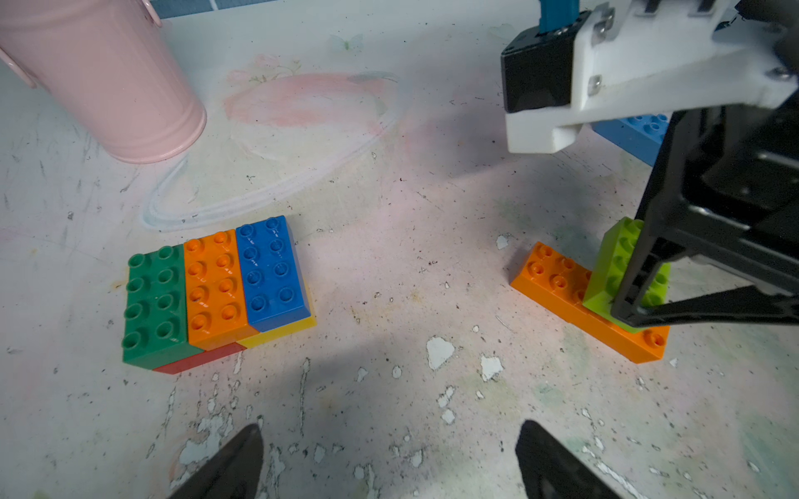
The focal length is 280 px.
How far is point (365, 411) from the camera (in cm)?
17.5
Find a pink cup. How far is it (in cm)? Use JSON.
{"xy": [90, 47], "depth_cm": 18.3}
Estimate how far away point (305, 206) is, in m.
0.236
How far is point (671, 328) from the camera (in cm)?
20.1
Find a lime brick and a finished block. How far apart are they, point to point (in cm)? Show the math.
Lime brick: pixel (620, 240), depth ~ 16.8 cm
Finished block: pixel (279, 305), depth ~ 16.2 cm
Difference in the image plane ~ 20.5 cm
Depth difference = 16.8 - 16.2 = 0.6 cm
Distance = sqrt(difference in the image plane**2 + depth difference**2) = sqrt(20.5**2 + 0.6**2) = 20.5 cm
